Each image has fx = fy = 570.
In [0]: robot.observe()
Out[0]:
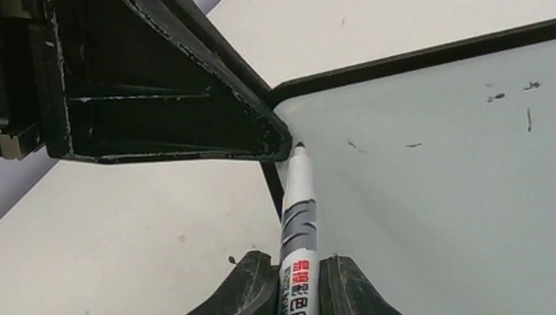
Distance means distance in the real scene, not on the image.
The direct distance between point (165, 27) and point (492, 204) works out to 13.0 centimeters.
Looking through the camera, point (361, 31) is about 55.7 centimeters away.
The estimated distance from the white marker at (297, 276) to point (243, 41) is 52.8 centimeters.
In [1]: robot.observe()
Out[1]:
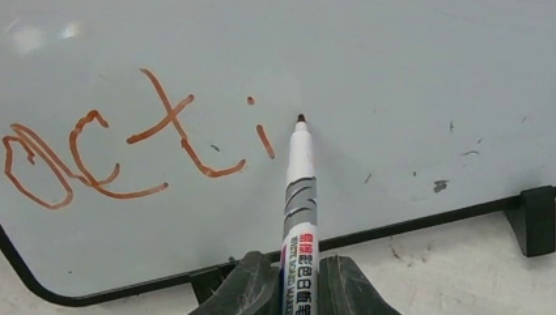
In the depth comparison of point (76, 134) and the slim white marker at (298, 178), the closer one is the slim white marker at (298, 178).
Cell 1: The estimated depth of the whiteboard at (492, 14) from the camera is 19.3 centimeters.
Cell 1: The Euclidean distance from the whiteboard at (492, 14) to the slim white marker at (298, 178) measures 8.7 centimeters.
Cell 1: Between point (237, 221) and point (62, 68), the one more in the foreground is point (62, 68).
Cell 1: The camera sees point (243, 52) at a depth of 20.1 centimeters.
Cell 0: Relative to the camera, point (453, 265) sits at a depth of 21.5 centimeters.
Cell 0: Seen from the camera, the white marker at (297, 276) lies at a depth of 12.7 centimeters.
